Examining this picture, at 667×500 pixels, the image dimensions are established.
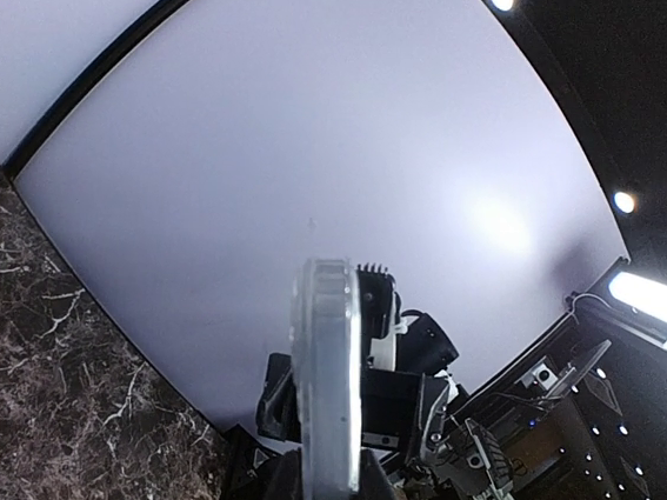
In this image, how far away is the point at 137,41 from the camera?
2.083 feet

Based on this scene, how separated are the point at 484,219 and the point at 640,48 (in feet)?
5.692

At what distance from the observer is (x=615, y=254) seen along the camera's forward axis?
77.2cm

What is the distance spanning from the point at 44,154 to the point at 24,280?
0.313 metres

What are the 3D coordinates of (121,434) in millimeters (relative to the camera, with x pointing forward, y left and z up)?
(483, 302, -266)

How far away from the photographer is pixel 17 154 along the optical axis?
0.629 metres

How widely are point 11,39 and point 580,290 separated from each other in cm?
115.1

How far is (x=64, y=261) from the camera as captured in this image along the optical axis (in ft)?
2.051

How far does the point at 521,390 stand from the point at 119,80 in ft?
3.421

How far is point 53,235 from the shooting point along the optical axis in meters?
0.684

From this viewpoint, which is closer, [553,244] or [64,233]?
[64,233]

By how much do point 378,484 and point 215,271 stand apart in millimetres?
685

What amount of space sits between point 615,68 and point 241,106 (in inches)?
82.95

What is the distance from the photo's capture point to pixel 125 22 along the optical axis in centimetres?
59.8

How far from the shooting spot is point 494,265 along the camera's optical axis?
2.471 ft

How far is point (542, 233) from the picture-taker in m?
0.750

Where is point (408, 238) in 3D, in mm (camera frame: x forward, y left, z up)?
(734, -138, 22)

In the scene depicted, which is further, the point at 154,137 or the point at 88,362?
the point at 154,137

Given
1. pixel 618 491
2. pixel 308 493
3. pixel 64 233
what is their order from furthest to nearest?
pixel 618 491
pixel 64 233
pixel 308 493

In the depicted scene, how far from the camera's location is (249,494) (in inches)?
22.39

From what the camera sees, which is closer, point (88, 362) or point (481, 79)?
point (88, 362)

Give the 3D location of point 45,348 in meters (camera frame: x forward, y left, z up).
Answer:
(0.456, 0.405, -0.139)

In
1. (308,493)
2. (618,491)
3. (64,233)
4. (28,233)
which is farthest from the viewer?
(618,491)
